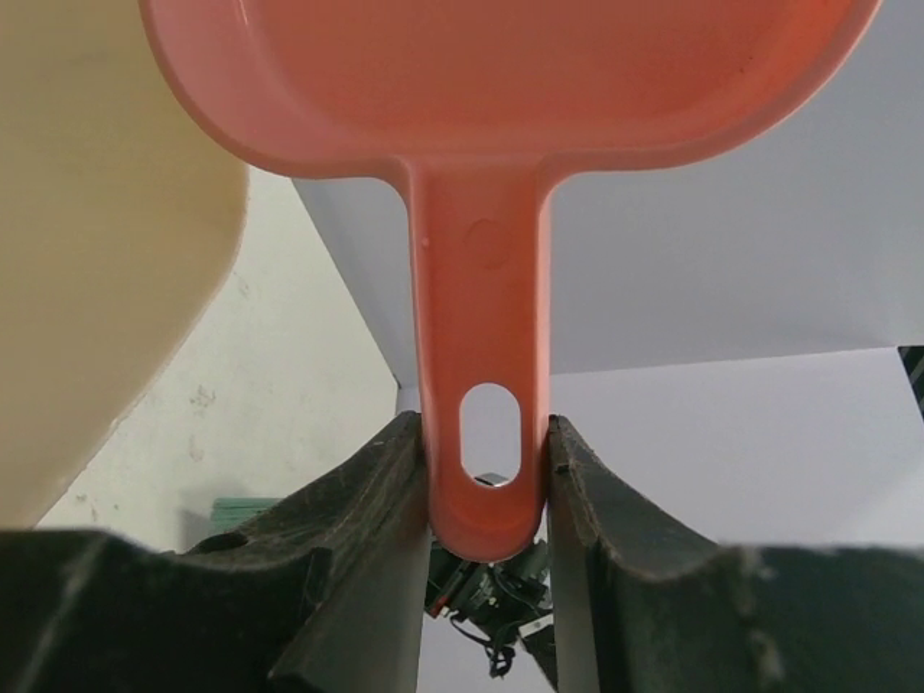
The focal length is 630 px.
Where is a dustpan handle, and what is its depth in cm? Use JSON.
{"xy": [478, 215], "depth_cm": 11.3}
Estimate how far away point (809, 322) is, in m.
1.070
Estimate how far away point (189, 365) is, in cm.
55.3
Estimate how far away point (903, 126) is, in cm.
76.4
